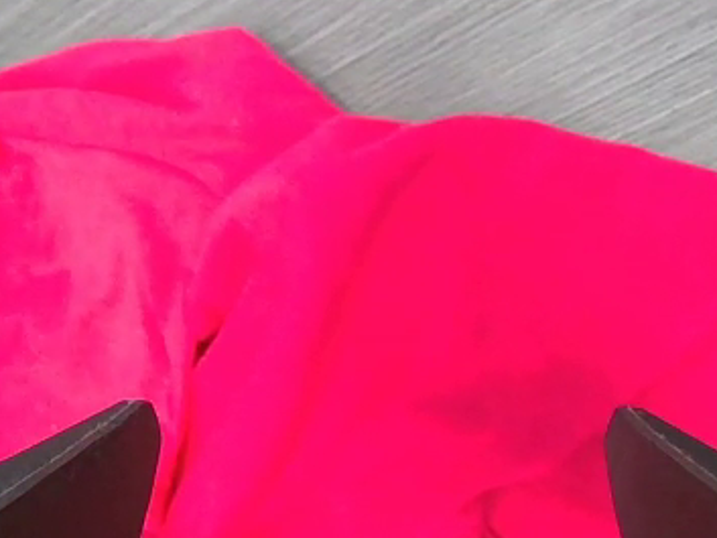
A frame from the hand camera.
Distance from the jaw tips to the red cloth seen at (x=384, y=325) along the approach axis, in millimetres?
71 mm from the fingertips.
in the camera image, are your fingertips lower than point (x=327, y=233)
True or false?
True.
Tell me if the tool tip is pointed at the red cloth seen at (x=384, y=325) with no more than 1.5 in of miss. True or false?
False
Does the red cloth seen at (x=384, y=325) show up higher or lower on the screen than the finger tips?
In the photo, the red cloth seen at (x=384, y=325) appears higher than the finger tips.
